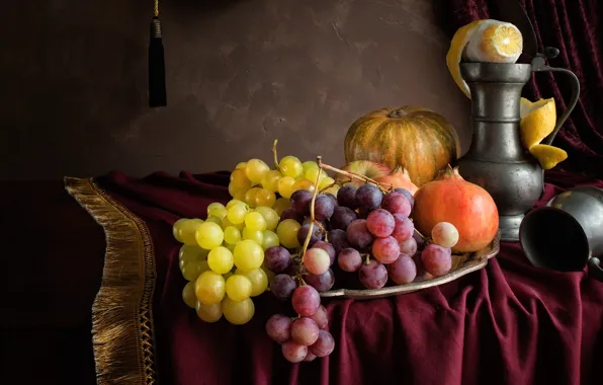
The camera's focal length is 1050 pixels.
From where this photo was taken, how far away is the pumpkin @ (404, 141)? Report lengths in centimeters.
130.4 cm

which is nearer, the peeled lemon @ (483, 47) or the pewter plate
the pewter plate

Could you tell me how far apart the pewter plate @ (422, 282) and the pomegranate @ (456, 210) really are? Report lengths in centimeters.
11.2 cm

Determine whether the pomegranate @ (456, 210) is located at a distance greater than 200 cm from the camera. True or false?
false

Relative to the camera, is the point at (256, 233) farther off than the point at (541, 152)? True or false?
false

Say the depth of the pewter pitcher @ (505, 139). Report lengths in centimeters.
116.7 cm

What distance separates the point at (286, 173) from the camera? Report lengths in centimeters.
107.7 cm

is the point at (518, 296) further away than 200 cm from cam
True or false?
false

